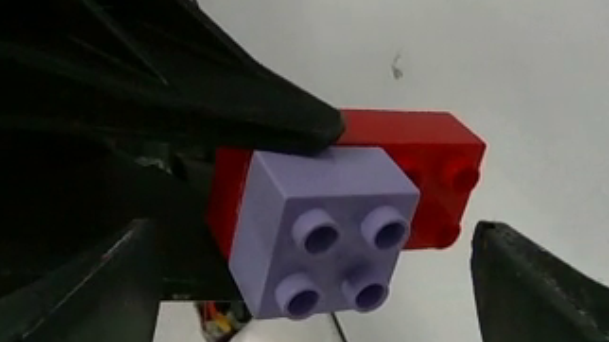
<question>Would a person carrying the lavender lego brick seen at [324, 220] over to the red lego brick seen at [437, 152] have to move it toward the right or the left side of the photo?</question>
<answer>right</answer>
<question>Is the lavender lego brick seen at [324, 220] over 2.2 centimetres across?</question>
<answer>yes</answer>
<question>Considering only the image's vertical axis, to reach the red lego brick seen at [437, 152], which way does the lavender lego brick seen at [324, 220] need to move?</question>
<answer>up</answer>
